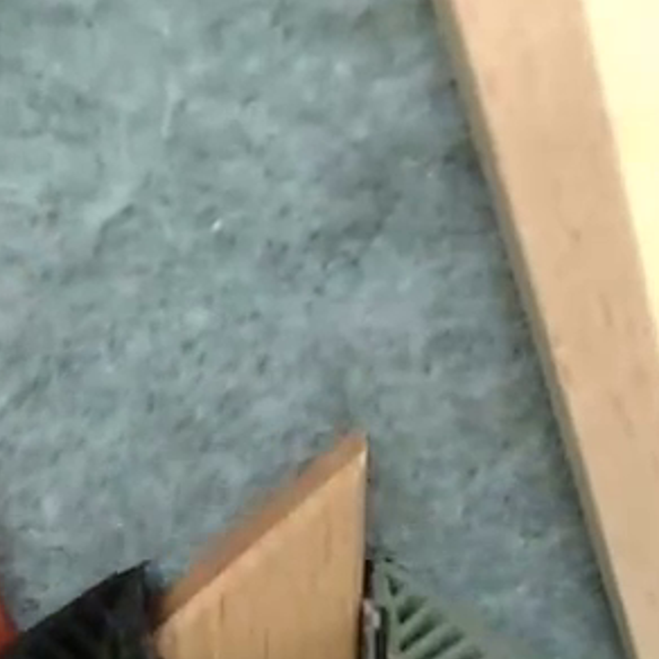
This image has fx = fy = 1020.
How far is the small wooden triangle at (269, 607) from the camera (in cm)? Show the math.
Physical span ≈ 2.2 cm
Opposite edges: (161, 606), (360, 609)
Span in pixels = √((360 − 161)² + (609 − 606)²) = 199 px
Distance = focal length × physical span / span in pixels = 1020 × 2.2 / 199 = 11.3 cm
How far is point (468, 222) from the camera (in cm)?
9.6
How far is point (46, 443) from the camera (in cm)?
10.9
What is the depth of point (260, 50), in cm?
8.8
